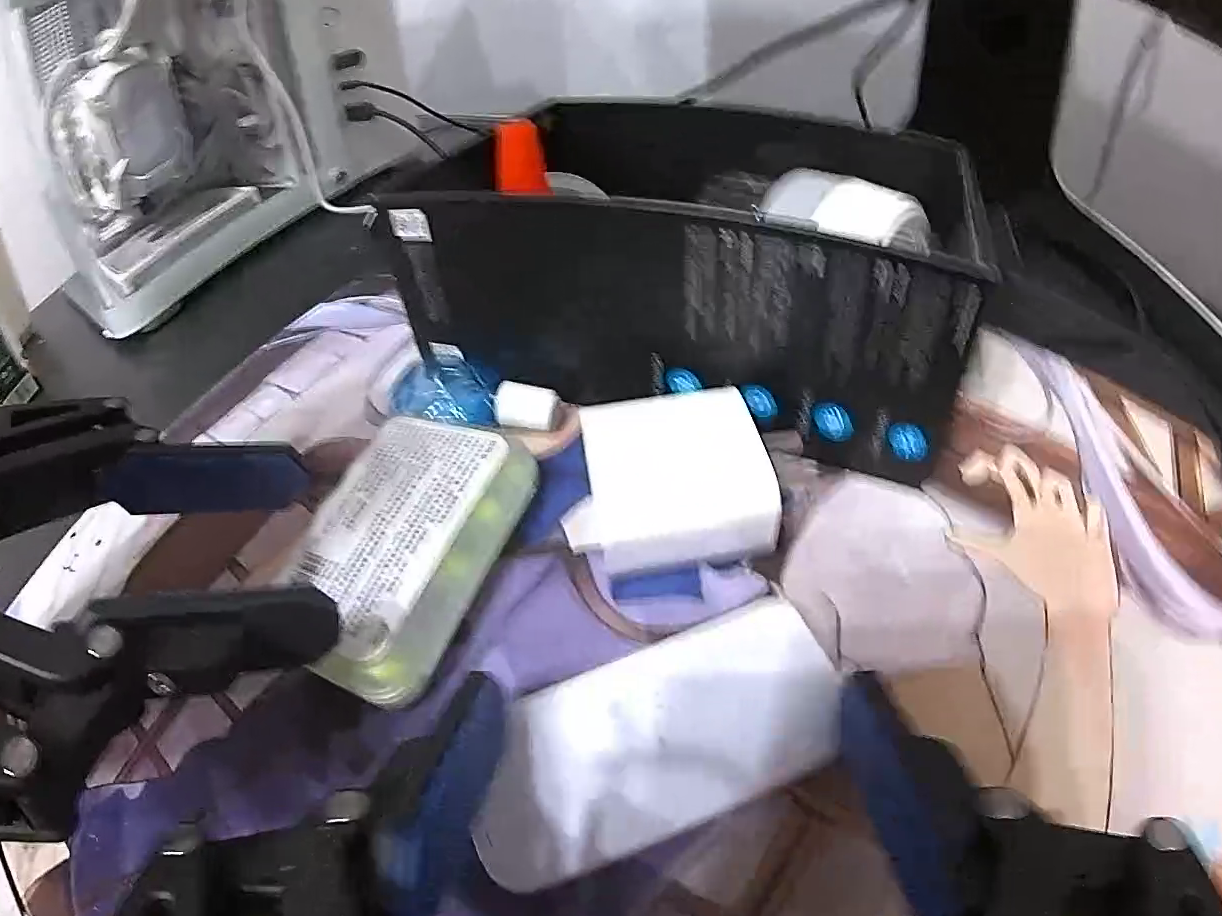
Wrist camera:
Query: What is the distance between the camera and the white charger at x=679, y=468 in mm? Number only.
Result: 141
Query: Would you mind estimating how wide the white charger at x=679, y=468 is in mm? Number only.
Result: 42
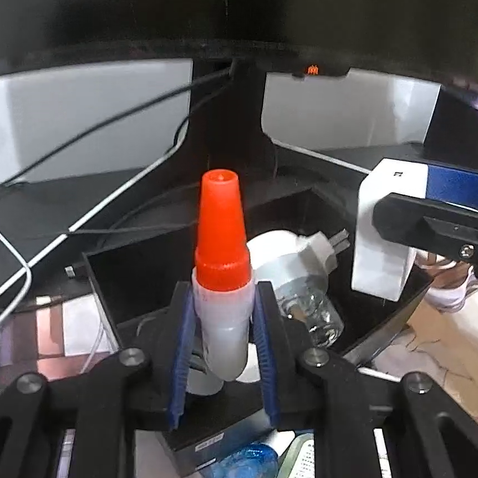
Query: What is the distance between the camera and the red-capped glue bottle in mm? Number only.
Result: 101
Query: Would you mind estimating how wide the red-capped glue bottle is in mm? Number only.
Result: 19
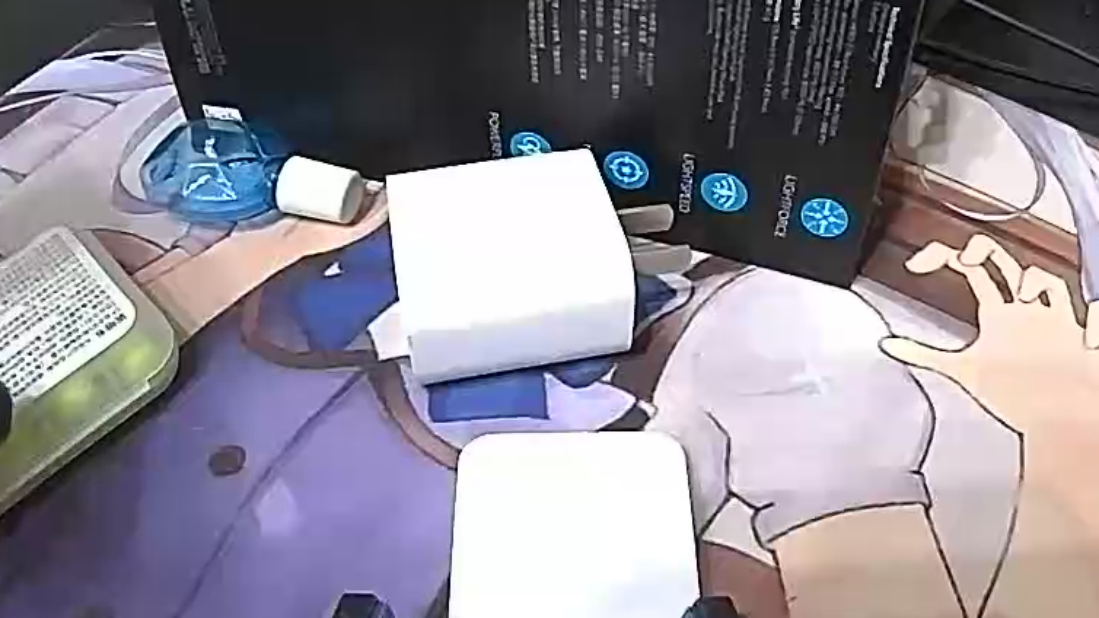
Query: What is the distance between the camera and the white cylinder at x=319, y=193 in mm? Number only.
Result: 196
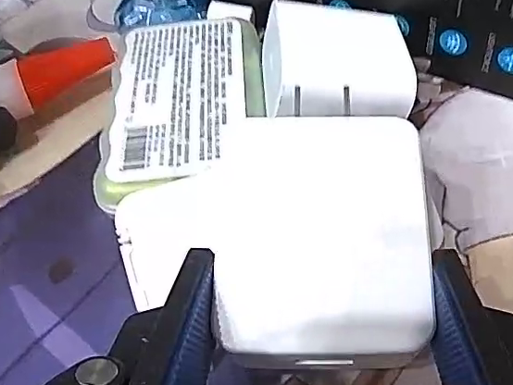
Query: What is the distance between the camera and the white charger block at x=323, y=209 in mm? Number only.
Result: 117
